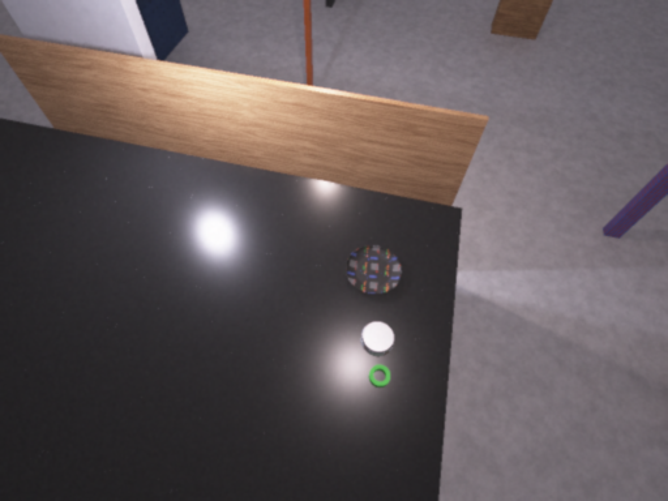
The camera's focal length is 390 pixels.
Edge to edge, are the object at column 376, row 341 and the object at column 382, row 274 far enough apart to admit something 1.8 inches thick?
Yes.
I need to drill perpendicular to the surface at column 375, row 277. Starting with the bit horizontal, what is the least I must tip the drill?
90°.
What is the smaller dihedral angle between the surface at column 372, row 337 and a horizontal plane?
0°.
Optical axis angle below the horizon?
57°.
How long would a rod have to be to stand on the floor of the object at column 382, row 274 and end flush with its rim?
0.6 inches.
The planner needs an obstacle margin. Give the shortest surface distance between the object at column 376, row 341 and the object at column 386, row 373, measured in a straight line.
1.0 inches.
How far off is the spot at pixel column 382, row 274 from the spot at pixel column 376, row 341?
8.6 inches.
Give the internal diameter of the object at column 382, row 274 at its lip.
6.3 inches.
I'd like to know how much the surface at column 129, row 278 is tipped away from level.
0°.
